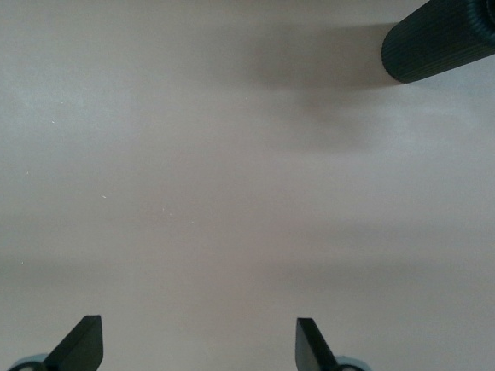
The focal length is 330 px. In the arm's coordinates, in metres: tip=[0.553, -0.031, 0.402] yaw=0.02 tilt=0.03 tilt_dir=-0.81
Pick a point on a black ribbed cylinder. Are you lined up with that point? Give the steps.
Black ribbed cylinder: at (446, 34)
Spot straight below the gripper: (211, 209)
Error right in the image ≈ 0.272 m
Error up in the image ≈ 0.222 m
Image right, in the arm's axes = (cos(yaw), sin(yaw)) = (cos(0.02), sin(0.02)) = (1.000, 0.020)
Image up, in the arm's axes = (-sin(yaw), cos(yaw)) = (-0.020, 1.000)
Move = error right × image right + error up × image up = 0.272 × (1.000, 0.020) + 0.222 × (-0.020, 1.000) = (0.268, 0.227) m
Goal = tip + move = (0.553, -0.031) + (0.268, 0.227) = (0.821, 0.196) m
Distance to move = √(0.268² + 0.227²) = 0.351 m
Lined up (within 0.02 m)? 0.351 ≥ 0.02, so no
